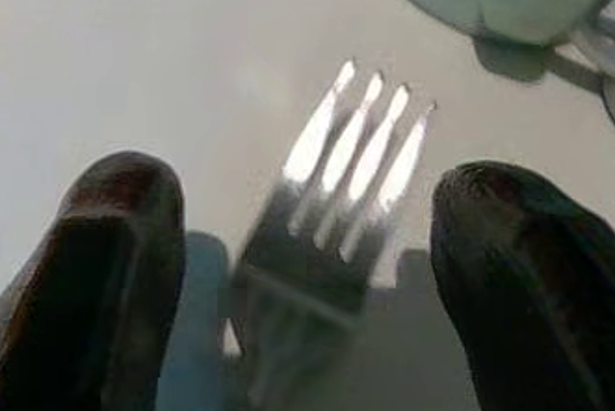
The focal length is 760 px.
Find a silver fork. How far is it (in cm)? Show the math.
Pixel: (311, 255)
Opposite edges: (231, 314), (331, 354)
Span in the image = √((331 − 231)² + (354 − 314)²) = 108 px
True span ≈ 2.0 cm
Distance from the camera = focal length × true span ÷ span in the image = 760 × 2.0 ÷ 108 = 14.1 cm
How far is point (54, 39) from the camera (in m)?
0.177
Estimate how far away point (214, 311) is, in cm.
14.0
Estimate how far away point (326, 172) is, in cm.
17.0
